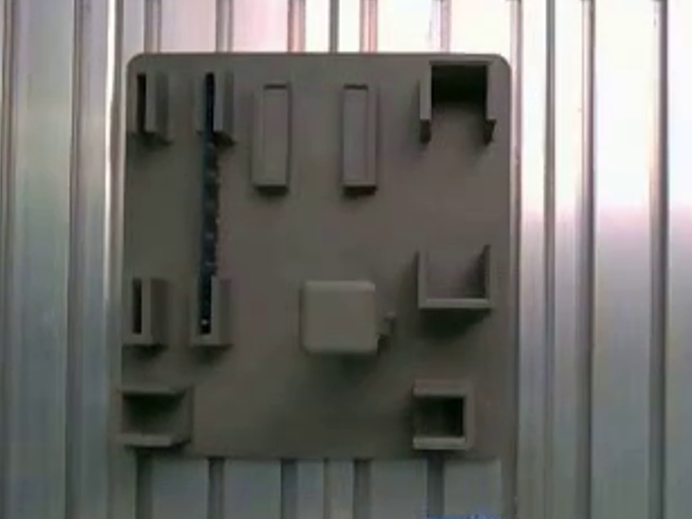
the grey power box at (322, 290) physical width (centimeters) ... 20.6
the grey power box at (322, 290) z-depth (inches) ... 13.3
